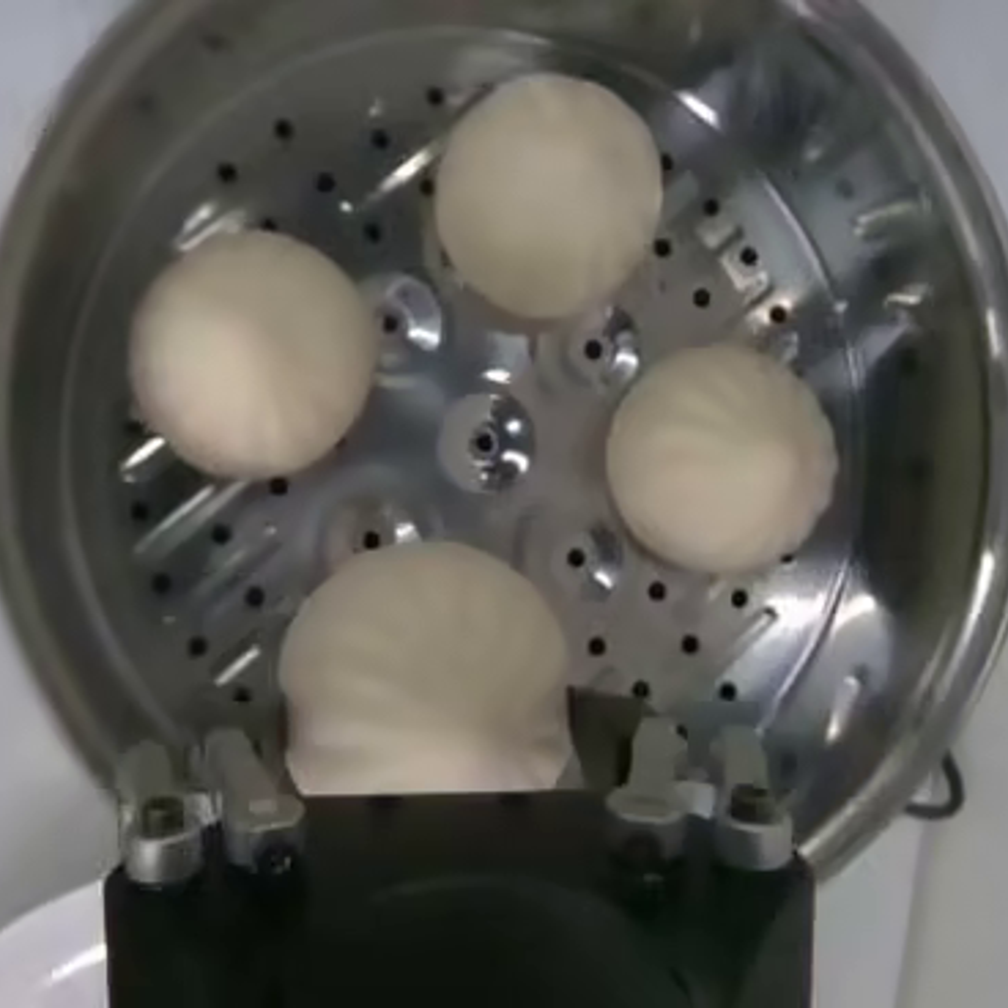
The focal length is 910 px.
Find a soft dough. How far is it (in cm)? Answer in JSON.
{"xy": [253, 349], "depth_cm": 25.9}
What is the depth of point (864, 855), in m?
0.485
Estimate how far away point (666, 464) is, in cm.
29.4
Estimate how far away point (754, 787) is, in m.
0.164
